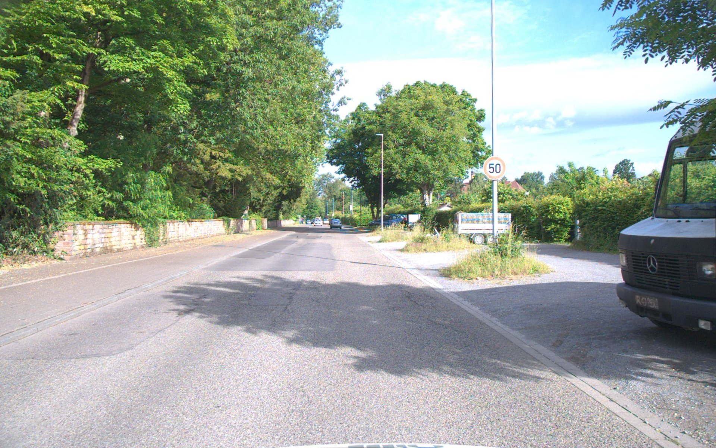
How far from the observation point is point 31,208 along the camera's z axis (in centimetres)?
1808

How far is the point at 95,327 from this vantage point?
23.6 feet

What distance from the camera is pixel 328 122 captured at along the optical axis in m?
43.2

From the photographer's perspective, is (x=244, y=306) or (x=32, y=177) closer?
(x=244, y=306)

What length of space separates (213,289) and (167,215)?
2207cm

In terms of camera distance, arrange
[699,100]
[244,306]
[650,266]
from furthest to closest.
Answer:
[244,306]
[650,266]
[699,100]

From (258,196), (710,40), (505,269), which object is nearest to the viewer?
(710,40)

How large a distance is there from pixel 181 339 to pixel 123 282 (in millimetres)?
5208

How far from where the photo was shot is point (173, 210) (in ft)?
113

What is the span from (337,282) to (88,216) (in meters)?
12.6

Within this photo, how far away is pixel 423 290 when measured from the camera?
11.8 m

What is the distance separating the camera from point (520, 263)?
14.9 metres

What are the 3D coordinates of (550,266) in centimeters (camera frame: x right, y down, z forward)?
(457, 108, 1470)

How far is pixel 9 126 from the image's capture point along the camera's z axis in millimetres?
11952

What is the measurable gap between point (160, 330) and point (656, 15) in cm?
595

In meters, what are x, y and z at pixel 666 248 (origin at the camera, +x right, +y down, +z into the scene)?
(3.31, 0.29, 6.59)

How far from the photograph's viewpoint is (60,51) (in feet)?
50.3

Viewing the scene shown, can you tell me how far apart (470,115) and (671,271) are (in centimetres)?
5713

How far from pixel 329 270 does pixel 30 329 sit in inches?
358

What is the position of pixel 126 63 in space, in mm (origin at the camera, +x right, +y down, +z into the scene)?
(-7347, -4618, 18657)

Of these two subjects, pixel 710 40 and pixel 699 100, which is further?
pixel 710 40

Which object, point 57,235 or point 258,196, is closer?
point 57,235

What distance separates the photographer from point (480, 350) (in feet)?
21.1
